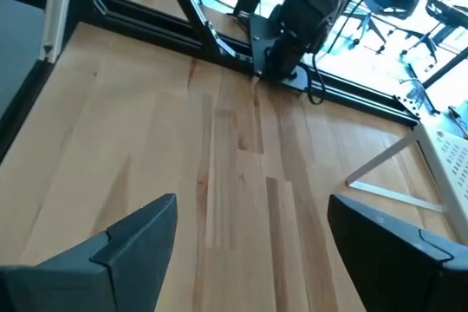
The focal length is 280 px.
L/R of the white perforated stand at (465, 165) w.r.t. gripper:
Right.
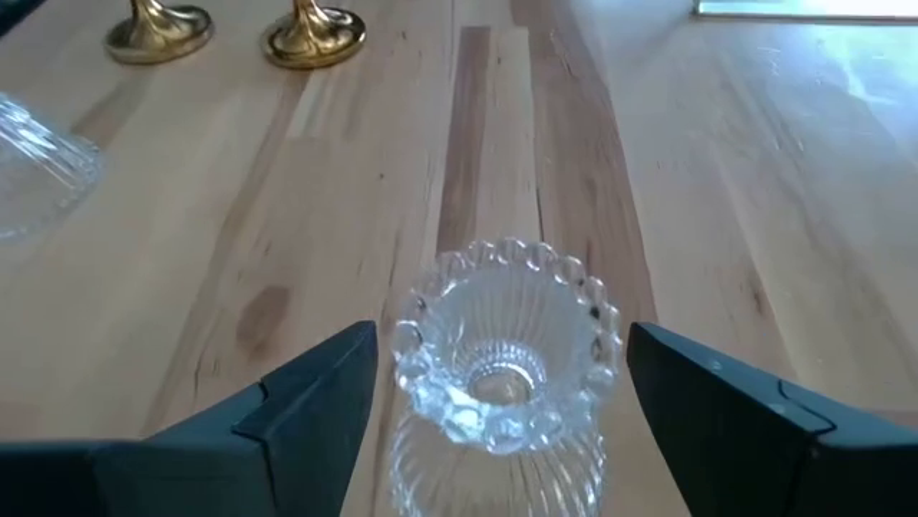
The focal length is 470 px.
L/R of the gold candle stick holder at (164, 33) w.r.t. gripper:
Left.
